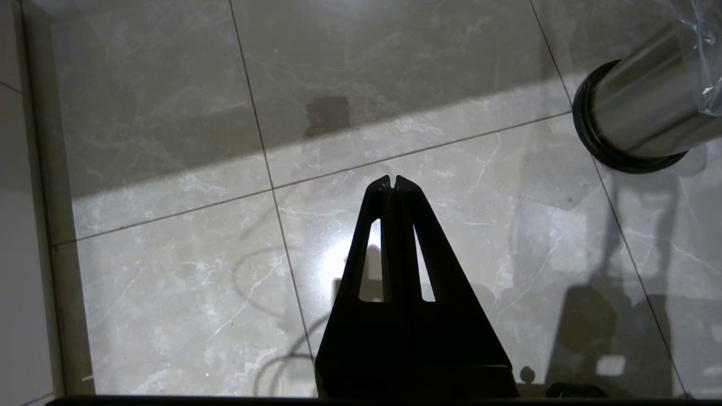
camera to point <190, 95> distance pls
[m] 0.732 m
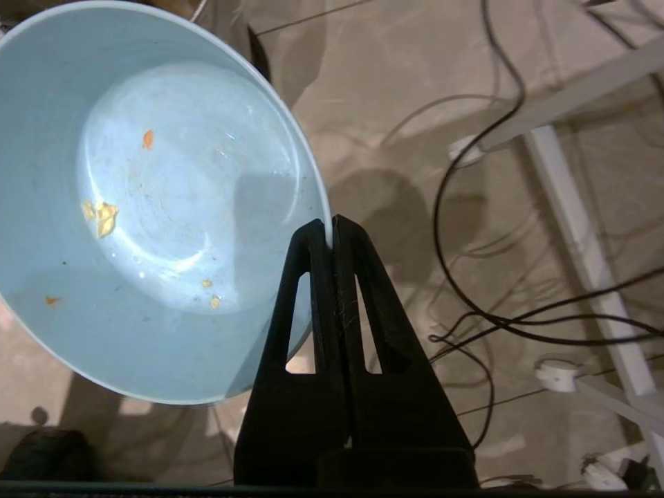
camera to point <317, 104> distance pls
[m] 0.638 m
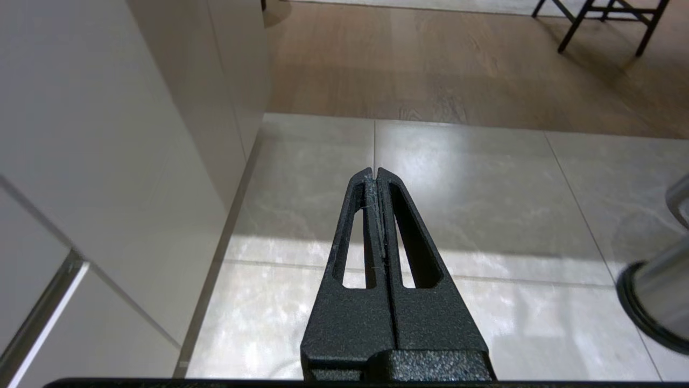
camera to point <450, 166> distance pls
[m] 1.134 m
